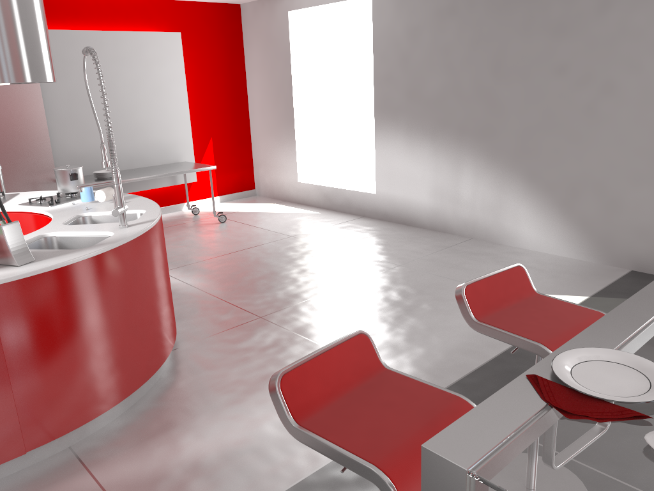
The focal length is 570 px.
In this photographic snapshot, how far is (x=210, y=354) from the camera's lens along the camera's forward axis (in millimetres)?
3480

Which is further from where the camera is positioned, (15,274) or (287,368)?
(15,274)

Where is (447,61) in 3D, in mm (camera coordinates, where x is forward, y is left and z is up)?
(5419, -1152, 1757)

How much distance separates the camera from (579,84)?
15.0ft

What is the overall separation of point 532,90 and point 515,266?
10.3ft

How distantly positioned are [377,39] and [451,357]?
3.89 m

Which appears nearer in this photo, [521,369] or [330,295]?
[521,369]

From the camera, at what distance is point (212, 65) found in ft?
24.5

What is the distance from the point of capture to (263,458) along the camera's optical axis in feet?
8.21

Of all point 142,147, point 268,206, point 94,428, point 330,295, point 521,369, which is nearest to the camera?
point 94,428

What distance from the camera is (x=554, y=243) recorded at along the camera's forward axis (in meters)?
5.02

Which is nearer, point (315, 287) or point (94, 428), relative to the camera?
point (94, 428)

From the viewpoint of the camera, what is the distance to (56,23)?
612 centimetres

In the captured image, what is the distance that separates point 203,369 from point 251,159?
17.2 ft

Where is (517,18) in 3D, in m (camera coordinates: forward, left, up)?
(4.82, -1.62, 1.93)

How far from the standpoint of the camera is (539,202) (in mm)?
5037

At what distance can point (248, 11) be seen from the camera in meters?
7.49

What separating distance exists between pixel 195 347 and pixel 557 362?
9.13 feet

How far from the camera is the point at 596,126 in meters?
4.54

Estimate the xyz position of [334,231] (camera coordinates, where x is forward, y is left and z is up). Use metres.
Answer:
(6.14, -0.08, 0.15)

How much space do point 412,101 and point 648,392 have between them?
509 cm

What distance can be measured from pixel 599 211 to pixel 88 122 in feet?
17.2

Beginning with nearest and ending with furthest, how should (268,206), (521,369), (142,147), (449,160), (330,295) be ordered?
1. (521,369)
2. (330,295)
3. (449,160)
4. (142,147)
5. (268,206)
